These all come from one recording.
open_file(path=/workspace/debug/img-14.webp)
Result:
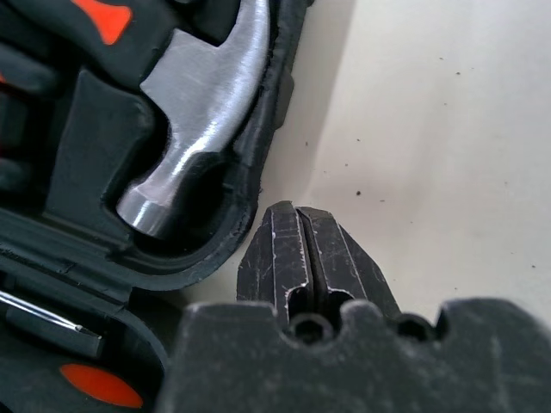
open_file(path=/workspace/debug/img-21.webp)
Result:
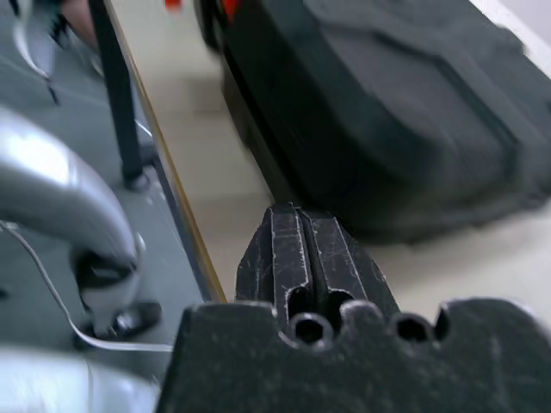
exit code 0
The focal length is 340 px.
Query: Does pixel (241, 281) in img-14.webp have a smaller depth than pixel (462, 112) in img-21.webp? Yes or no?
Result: yes
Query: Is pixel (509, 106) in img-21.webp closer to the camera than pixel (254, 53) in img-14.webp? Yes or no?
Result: no
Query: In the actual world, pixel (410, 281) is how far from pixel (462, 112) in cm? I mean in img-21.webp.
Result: 6.9 cm
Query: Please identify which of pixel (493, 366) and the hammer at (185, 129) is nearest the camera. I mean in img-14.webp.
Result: pixel (493, 366)
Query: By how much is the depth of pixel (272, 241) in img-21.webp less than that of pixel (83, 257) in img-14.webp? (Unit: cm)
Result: 3.4 cm
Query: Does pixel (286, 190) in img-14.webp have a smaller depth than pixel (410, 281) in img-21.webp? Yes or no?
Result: yes
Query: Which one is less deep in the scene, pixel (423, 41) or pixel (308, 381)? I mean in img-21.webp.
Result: pixel (308, 381)
